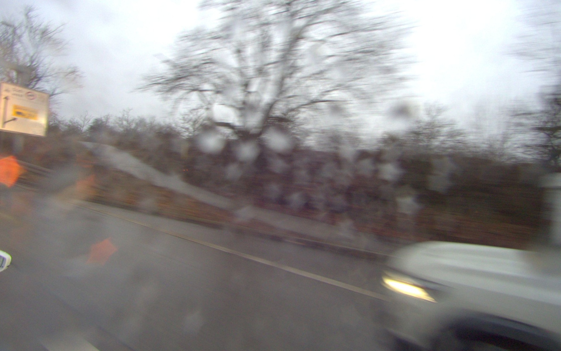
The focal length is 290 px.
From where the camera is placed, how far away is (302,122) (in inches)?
594

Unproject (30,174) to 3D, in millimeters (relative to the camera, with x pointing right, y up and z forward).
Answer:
(-11809, 384, 13572)

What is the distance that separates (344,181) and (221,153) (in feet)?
27.6

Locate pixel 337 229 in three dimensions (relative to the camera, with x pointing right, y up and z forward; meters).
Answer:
(1.94, -1.55, 10.12)

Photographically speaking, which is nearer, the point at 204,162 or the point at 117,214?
the point at 117,214

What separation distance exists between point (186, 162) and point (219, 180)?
3300 mm

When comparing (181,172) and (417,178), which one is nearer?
(417,178)

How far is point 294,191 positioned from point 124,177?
7432 mm

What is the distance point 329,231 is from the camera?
374 inches

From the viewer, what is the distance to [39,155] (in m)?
15.9

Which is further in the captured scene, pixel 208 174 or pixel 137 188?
pixel 208 174

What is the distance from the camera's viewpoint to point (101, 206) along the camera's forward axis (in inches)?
378

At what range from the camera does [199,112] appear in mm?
19208

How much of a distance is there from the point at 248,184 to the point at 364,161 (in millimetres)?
5440

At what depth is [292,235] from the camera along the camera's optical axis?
27.1 feet

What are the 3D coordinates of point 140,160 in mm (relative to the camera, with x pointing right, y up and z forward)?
(-9433, 1488, 19316)

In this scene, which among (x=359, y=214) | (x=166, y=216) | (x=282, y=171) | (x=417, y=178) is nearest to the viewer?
(x=166, y=216)

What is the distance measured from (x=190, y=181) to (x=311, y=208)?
22.5ft

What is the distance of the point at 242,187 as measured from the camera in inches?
533

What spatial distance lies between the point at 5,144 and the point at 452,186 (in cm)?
3225

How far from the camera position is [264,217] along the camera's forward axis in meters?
10.1

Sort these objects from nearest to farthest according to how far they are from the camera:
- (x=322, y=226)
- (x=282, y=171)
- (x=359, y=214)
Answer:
(x=322, y=226) < (x=359, y=214) < (x=282, y=171)

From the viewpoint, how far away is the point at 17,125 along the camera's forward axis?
57.2 ft
